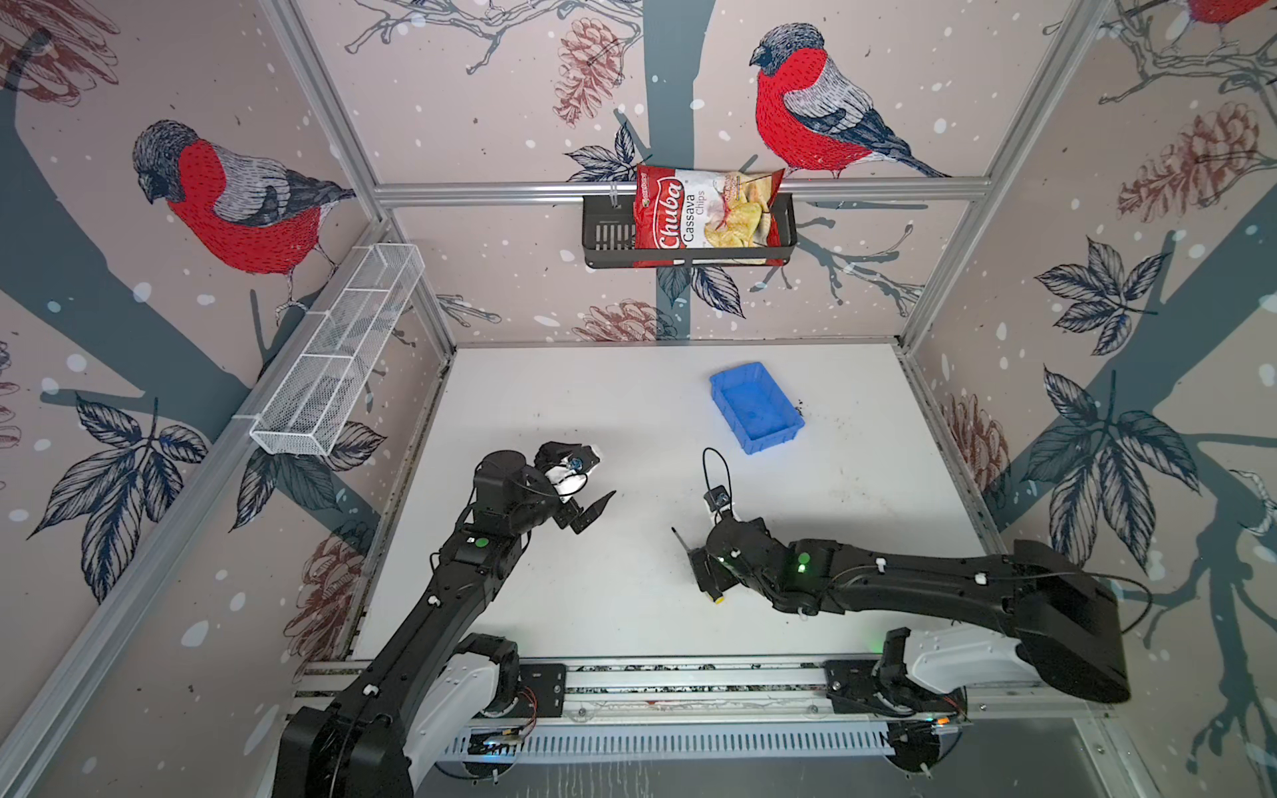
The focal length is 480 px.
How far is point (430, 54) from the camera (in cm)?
79.1
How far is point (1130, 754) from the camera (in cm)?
70.7
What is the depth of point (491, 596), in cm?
57.6
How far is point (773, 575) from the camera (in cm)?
61.4
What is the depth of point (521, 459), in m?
0.65
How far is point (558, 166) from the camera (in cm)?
92.9
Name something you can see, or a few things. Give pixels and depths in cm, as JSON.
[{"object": "red cassava chips bag", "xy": [674, 207], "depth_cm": 89.2}, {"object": "white wire mesh basket", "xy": [304, 413], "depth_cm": 70.8}]
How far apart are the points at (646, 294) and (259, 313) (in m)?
0.74
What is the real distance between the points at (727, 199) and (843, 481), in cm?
60.1
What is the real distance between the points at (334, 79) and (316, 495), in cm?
69.6
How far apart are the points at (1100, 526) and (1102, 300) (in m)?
0.34
